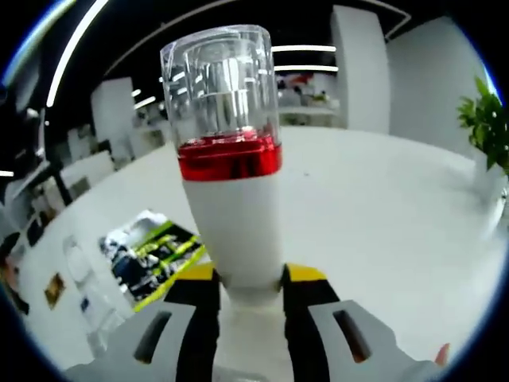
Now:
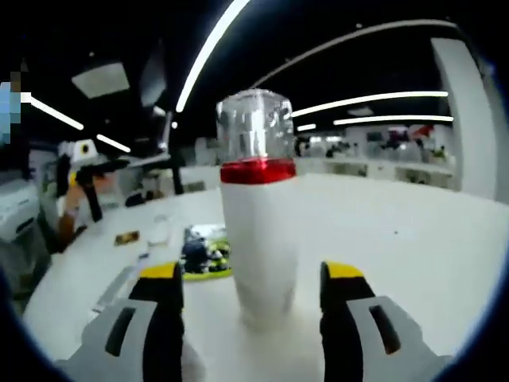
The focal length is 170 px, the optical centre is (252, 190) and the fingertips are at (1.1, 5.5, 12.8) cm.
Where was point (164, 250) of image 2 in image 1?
[95, 285]
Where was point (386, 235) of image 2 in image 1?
[297, 179]
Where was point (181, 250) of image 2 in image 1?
[113, 274]
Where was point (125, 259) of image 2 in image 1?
[73, 320]
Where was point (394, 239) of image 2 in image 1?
[305, 182]
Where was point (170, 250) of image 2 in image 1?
[100, 281]
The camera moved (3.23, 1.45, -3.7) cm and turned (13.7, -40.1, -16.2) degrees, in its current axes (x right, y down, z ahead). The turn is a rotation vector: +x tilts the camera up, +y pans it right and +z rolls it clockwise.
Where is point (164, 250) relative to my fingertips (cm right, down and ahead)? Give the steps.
Match in image 1: (95, 285)
Lens distortion: too large to triangulate
Depth by eye ≈ 23.7 cm
Right of the camera ≈ -14.4 cm
Down from the camera ≈ 9.7 cm
Offset = (right, down, depth) - fingertips = (-14.4, 9.7, 23.7) - (1.1, 5.5, 12.8) = (-15.5, 4.2, 10.9) cm
Between the fingers? no
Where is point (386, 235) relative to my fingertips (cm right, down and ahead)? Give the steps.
Match in image 1: (297, 179)
Lens distortion: too large to triangulate
Depth by eye ≈ 20.3 cm
Right of the camera ≈ 21.7 cm
Down from the camera ≈ 7.3 cm
Offset = (right, down, depth) - fingertips = (21.7, 7.3, 20.3) - (1.1, 5.5, 12.8) = (20.6, 1.8, 7.5) cm
Between the fingers? no
